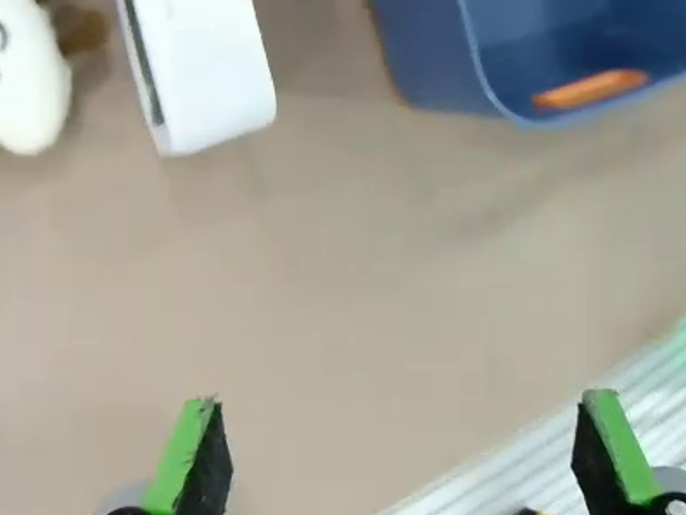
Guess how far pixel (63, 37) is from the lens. 0.253 m
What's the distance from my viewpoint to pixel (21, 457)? 0.303 m
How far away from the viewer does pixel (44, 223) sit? 0.292 m
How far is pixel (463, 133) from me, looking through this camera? 0.379 m
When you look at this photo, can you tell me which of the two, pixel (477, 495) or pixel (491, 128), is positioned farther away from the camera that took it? pixel (477, 495)
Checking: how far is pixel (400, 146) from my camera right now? 0.363 m
